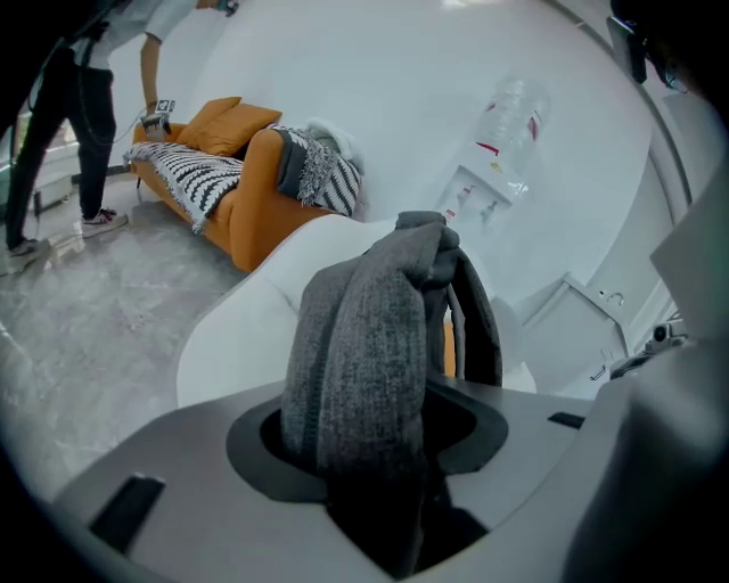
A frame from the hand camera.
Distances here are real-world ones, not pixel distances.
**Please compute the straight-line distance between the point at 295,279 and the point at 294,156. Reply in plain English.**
The distance from the point at 295,279 to the point at 294,156 is 330 mm.

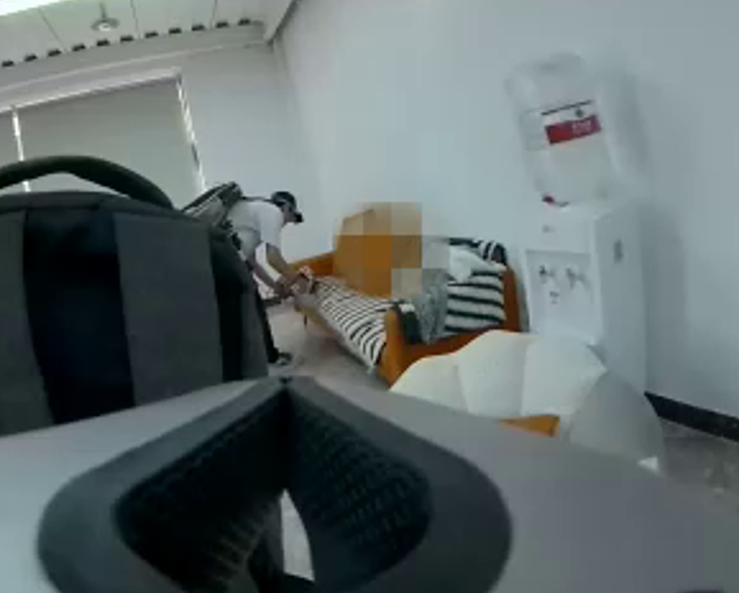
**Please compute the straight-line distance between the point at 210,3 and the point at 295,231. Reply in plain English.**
The distance from the point at 210,3 to the point at 295,231 is 2257 mm.

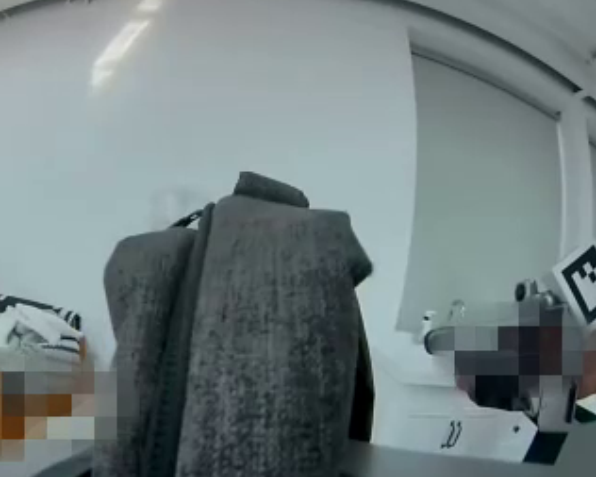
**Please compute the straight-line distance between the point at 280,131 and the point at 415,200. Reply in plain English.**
The distance from the point at 280,131 to the point at 415,200 is 780 mm.

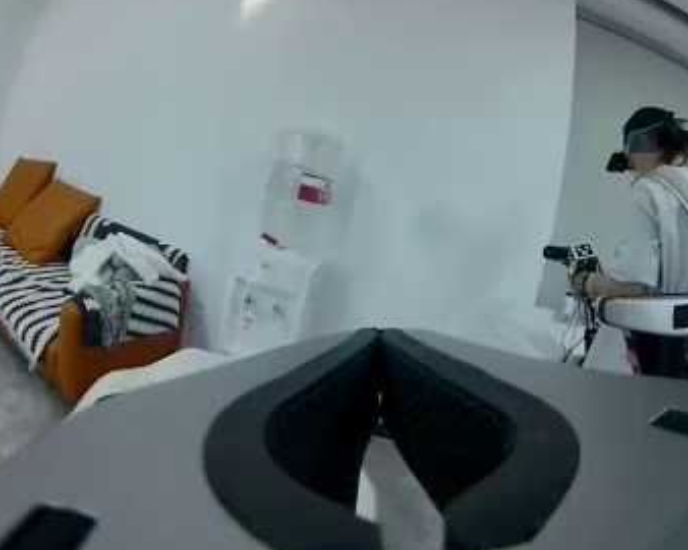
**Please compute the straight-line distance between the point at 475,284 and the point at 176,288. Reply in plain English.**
The distance from the point at 475,284 to the point at 176,288 is 1334 mm.

